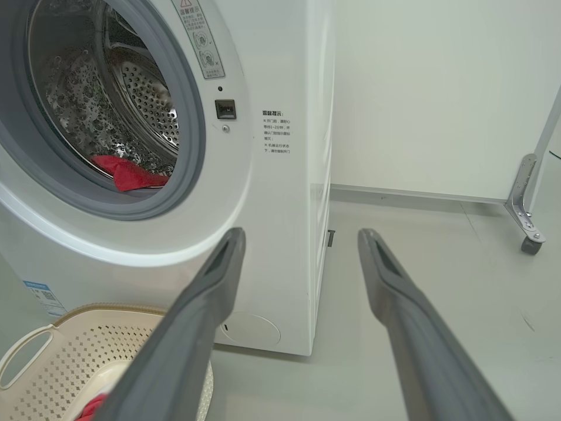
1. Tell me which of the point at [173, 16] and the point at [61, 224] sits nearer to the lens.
The point at [173, 16] sits closer.
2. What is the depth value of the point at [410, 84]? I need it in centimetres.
Maybe 73.4 cm.
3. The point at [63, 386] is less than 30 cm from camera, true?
No
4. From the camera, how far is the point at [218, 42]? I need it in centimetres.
I'd say 27.3 cm.
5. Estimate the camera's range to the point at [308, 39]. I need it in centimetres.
Around 24.5 cm.
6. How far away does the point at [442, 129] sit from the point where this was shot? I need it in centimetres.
Somewhere near 78.0 cm.
